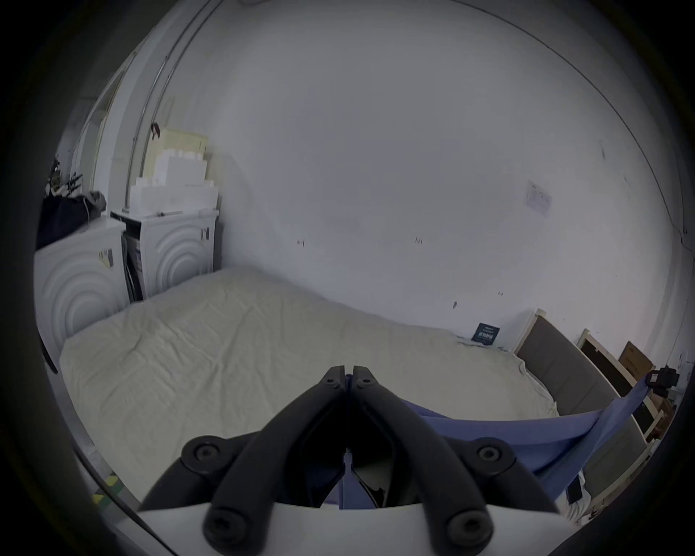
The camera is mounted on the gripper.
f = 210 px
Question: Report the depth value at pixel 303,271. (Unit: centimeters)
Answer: 122.6 cm

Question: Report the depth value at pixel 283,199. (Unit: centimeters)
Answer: 112.3 cm

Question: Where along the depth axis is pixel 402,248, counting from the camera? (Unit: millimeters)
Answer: 1076 mm

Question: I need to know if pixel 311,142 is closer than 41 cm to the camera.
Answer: nope

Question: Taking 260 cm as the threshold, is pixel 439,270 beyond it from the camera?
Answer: nope

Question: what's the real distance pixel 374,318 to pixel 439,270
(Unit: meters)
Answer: 0.450 m

